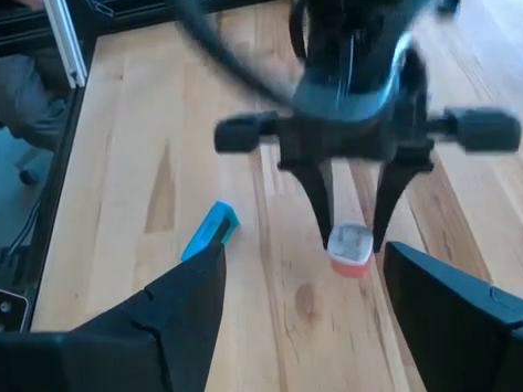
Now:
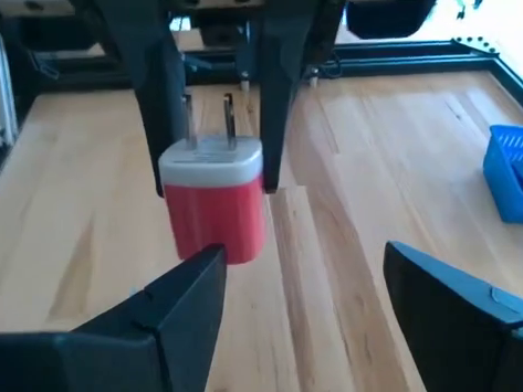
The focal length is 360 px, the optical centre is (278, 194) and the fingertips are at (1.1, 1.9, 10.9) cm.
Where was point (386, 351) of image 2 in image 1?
[466, 245]
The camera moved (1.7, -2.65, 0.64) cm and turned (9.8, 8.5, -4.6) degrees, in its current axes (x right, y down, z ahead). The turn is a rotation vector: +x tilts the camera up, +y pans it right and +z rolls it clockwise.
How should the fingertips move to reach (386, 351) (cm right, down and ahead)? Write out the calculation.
Match in image 1: (466, 245)
Lens distortion: small
With the camera's turn undone = (466, 245) rotated by (-9.8, -8.5, 4.6) degrees = (402, 317)
Disparity in y = 317 - 351 = -34 px
Pixels from centre = 317 - 194 = 123 px
Depth = (focal length * move down - pixels from centre * move ahead) / disparity = (360 * (-2.65) - 123 * 0.64) / (-34) = (-954 - 78.72) / (-34) = -1032.72 / (-34) = 30.4 cm
Right of the camera = (x - centre x) * depth / focal length = (386 - 278) * 30.4 / 360 = 9.1 cm
Down from the camera = (y - centre y) * depth / focal length = (351 - 194) * 30.4 / 360 = 13.3 cm
From the fingertips = (right, down, depth) - fingertips = (9.1, 13.3, 30.4) - (1.1, 1.9, 10.9) = (8.0, 11.4, 19.5) cm
If I closed now, would that point be between the fingertips? no
